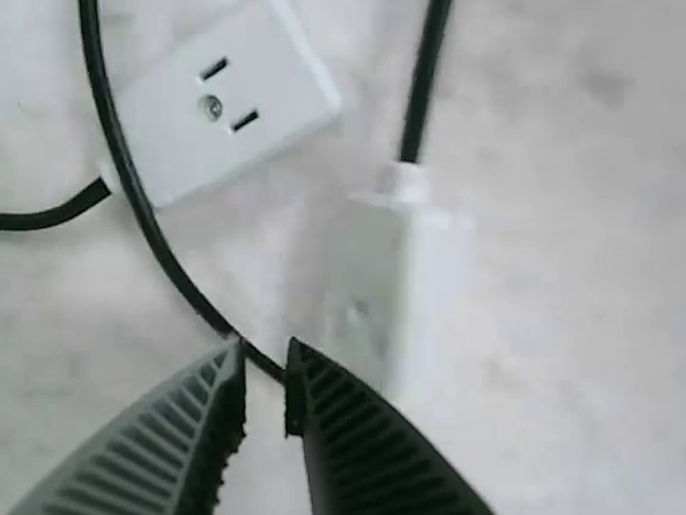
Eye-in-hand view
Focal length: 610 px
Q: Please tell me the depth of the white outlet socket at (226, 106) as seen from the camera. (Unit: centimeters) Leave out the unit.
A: 11.4
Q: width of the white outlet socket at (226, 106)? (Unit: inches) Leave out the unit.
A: 1.0
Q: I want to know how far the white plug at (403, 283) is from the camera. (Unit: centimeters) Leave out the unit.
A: 13.2
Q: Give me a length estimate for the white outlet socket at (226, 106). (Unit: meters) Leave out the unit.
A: 0.041
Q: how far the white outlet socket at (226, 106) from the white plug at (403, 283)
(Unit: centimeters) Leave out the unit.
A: 5.3
